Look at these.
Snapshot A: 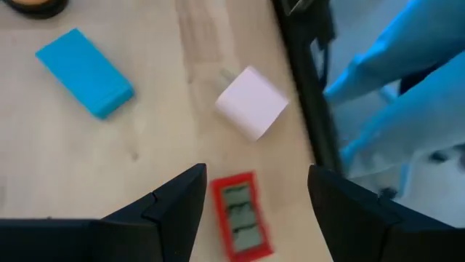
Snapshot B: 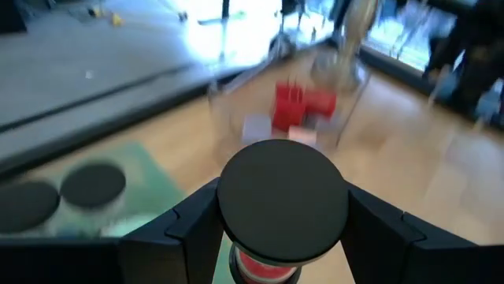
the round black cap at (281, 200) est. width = 44 millimetres.
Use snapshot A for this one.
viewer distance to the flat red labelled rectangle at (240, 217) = 173 millimetres.
